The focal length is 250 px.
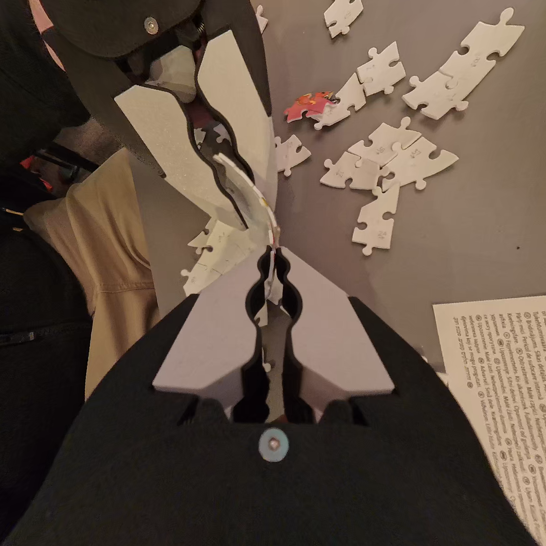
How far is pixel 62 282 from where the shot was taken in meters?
0.273

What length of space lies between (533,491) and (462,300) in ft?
0.288

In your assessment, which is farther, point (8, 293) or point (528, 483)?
point (8, 293)

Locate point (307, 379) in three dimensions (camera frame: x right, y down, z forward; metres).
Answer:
(0.010, 0.029, 0.069)

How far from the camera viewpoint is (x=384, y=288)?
0.152 m

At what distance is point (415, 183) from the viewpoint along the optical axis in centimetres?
15.3

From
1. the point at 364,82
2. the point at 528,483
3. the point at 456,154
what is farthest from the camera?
the point at 364,82

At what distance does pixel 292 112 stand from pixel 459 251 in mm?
152

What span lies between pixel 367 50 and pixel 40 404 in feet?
1.267

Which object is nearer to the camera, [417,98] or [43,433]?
[417,98]

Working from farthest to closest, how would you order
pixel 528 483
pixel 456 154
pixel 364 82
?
pixel 364 82 > pixel 456 154 > pixel 528 483

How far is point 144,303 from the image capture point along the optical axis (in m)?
0.274

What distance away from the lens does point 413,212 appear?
0.496 ft

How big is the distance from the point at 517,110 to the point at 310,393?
183 mm

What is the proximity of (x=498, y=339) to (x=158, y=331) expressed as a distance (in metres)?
0.157

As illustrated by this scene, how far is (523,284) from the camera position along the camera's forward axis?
12.4cm

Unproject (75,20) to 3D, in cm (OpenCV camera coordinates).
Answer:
(-8.5, -10.8, 10.8)

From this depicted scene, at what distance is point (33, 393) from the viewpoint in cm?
21.5

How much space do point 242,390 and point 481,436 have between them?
132 millimetres

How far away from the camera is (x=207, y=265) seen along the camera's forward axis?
215 mm

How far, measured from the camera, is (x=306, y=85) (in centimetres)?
19.7

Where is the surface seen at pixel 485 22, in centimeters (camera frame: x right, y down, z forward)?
(12.5, -14.8, 14.8)

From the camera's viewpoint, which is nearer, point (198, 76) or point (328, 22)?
point (198, 76)
